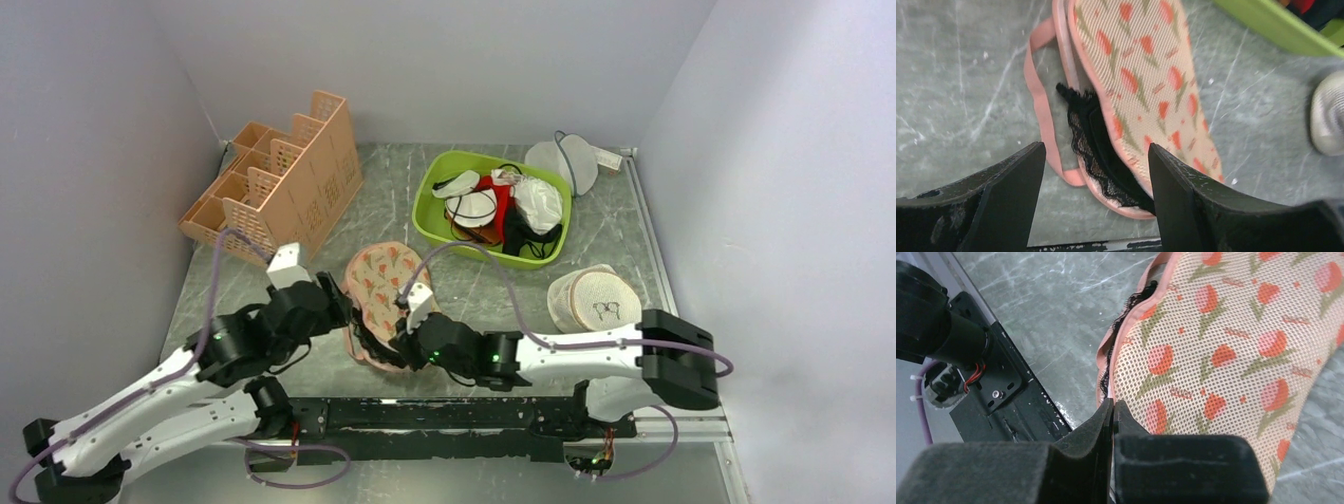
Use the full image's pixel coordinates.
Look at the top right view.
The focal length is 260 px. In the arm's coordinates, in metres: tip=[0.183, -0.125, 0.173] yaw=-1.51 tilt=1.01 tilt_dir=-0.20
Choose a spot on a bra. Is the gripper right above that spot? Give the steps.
Bra: at (1093, 146)
Spot straight below the gripper: (1049, 141)
Error right in the picture: about 0.037 m
Error up in the picture: about -0.004 m
Picture right, in the arm's axes = (cos(yaw), sin(yaw)) = (cos(-1.51), sin(-1.51)) = (0.061, -0.998)
Picture up, in the arm's axes = (-sin(yaw), cos(yaw)) = (0.998, 0.061)
Move = error right * picture right + error up * picture up = 0.037 * (0.061, -0.998) + (-0.004) * (0.998, 0.061) = (-0.002, -0.037) m
New position = tip + move = (0.183, -0.125) + (-0.002, -0.037) = (0.181, -0.162) m
Length of the move = sqrt((-0.002)^2 + (-0.037)^2) = 0.037 m
Lined up (within 0.02 m)? 0.037 >= 0.02, so no
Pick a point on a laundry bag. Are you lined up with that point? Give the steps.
Laundry bag: at (1141, 62)
Spot straight below the gripper: (1049, 141)
Error right in the picture: about 0.094 m
Error up in the picture: about 0.090 m
Picture right, in the arm's axes = (cos(yaw), sin(yaw)) = (cos(-1.51), sin(-1.51)) = (0.061, -0.998)
Picture up, in the arm's axes = (-sin(yaw), cos(yaw)) = (0.998, 0.061)
Move = error right * picture right + error up * picture up = 0.094 * (0.061, -0.998) + 0.090 * (0.998, 0.061) = (0.096, -0.088) m
New position = tip + move = (0.183, -0.125) + (0.096, -0.088) = (0.279, -0.213) m
Length of the move = sqrt(0.096^2 + (-0.088)^2) = 0.130 m
Lined up (within 0.02 m)? 0.130 >= 0.02, so no
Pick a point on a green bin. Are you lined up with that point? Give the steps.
Green bin: at (1266, 20)
Spot straight below the gripper: (1049, 141)
Error right in the picture: about 0.291 m
Error up in the picture: about 0.173 m
Picture right, in the arm's axes = (cos(yaw), sin(yaw)) = (cos(-1.51), sin(-1.51)) = (0.061, -0.998)
Picture up, in the arm's axes = (-sin(yaw), cos(yaw)) = (0.998, 0.061)
Move = error right * picture right + error up * picture up = 0.291 * (0.061, -0.998) + 0.173 * (0.998, 0.061) = (0.190, -0.280) m
New position = tip + move = (0.183, -0.125) + (0.190, -0.280) = (0.373, -0.405) m
Length of the move = sqrt(0.190^2 + (-0.280)^2) = 0.338 m
Lined up (within 0.02 m)? 0.338 >= 0.02, so no
